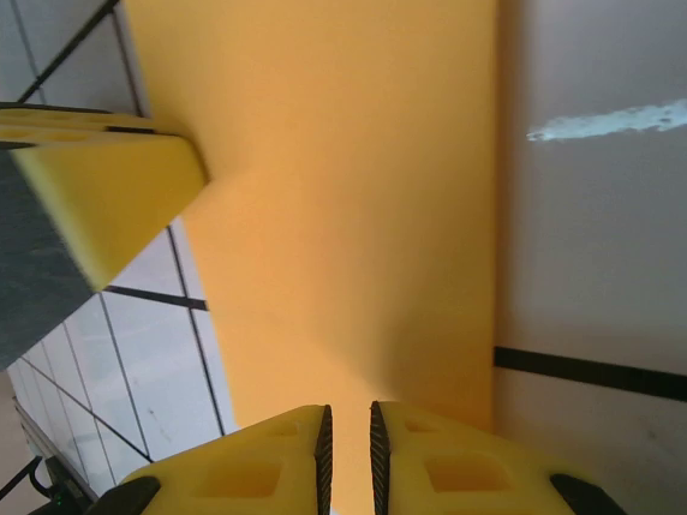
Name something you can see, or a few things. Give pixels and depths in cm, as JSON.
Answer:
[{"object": "paper", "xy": [342, 175], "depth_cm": 9.6}]

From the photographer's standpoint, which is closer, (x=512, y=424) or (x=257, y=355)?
(x=512, y=424)

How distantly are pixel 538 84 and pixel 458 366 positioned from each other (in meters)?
0.051

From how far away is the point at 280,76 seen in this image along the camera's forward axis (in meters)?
0.101

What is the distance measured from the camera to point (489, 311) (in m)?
0.082

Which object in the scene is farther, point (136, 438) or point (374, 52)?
point (136, 438)

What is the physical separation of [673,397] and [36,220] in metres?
0.120

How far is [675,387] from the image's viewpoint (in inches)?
2.54

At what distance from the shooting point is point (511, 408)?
0.277 ft

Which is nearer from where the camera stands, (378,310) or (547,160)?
(547,160)

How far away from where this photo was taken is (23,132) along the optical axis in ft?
0.367

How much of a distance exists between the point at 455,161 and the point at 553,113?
0.017m

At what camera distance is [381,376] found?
10.5cm

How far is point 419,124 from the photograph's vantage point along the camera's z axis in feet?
0.263

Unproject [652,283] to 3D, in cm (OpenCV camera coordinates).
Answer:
(4.1, 0.4, 6.3)

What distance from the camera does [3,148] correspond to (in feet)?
0.311

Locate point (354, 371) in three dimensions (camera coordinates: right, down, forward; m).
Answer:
(0.003, 0.027, 0.111)
